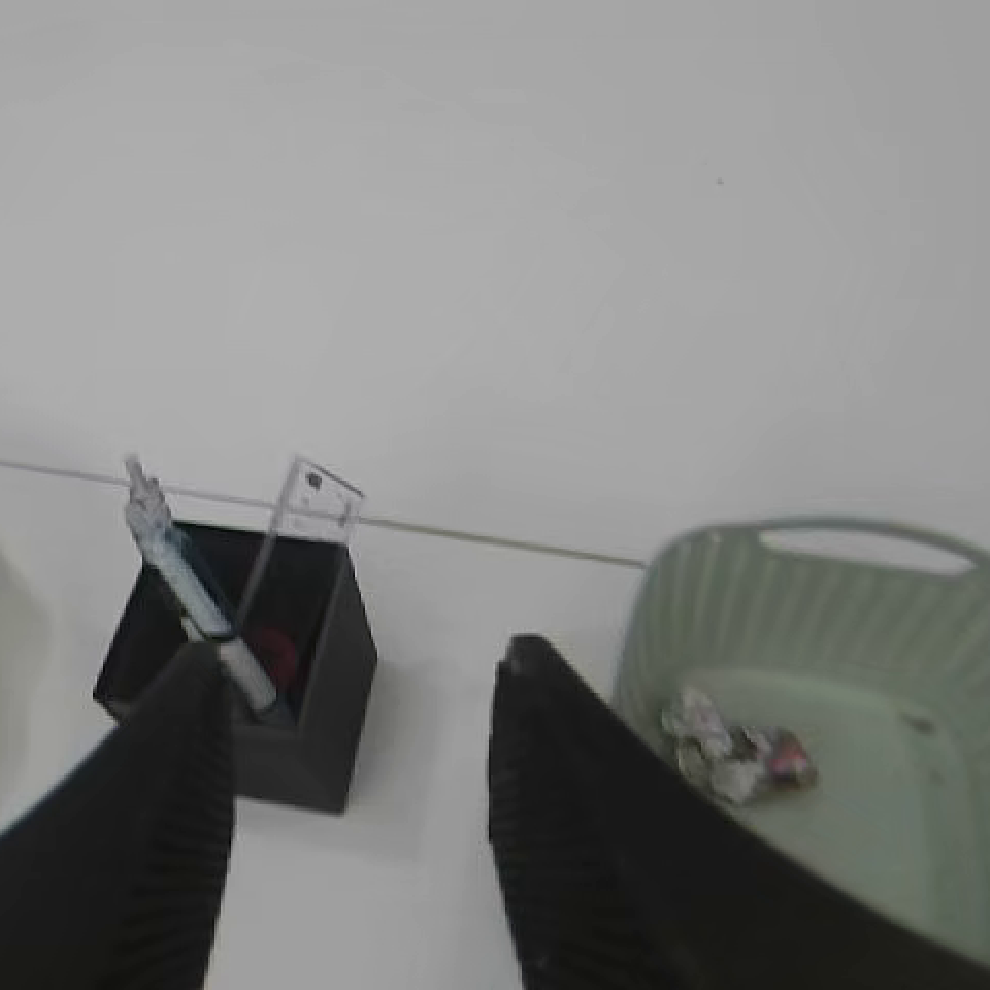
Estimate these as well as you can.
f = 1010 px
Input: Measure the gap from the fingertips to the basket @ <889, 665>.
Options: 13 cm | 35 cm | 8 cm | 21 cm
Output: 35 cm
Input: In the tool frame, what's the up-or-down component of the offset to the pen holder @ <308, 764> from the tool axis?
Options: down: 17 cm | up: 17 cm
Output: down: 17 cm
Input: Say the depth of the pen holder @ <308, 764>.
Options: 19 cm | 35 cm | 11 cm
Output: 35 cm
Input: Tell me which way, left or right, the TCP should go for the pen holder @ <308, 764>.
Options: left | right
Output: left
